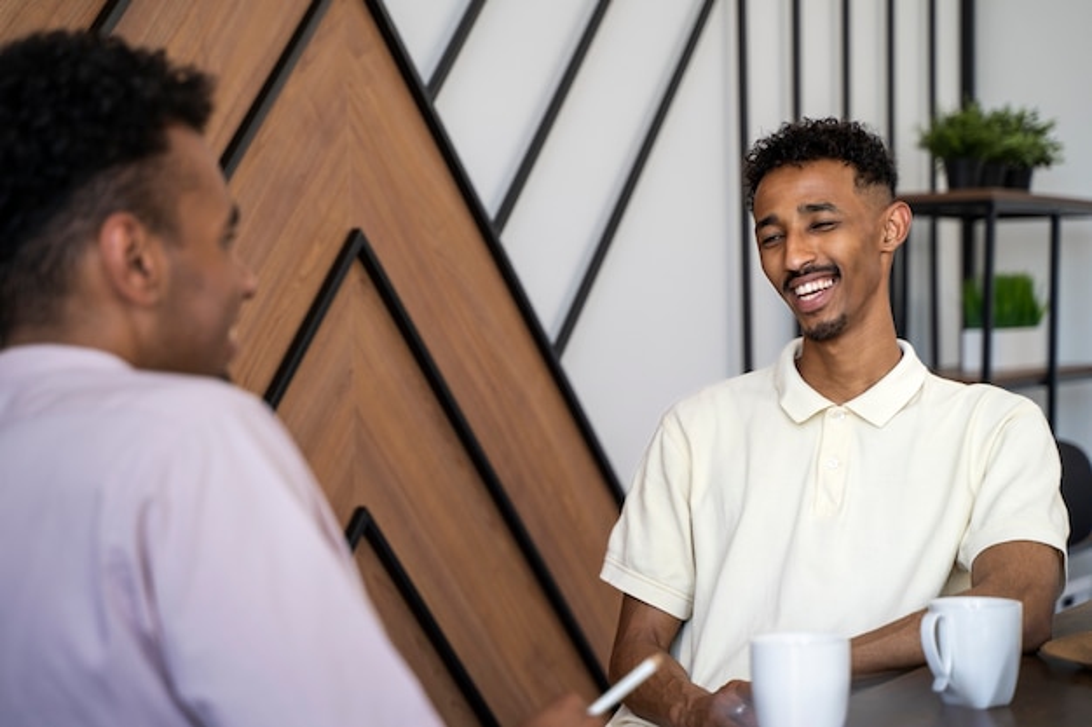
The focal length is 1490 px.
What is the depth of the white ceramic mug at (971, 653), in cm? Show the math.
Endpoints: (971, 596), (971, 708)
Physical size ≈ 8.4 cm
Apparent size = 708 - 596 = 112 px
Depth = focal length * physical size / apparent size = 1490 * 8.4 / 112 = 111.8 cm
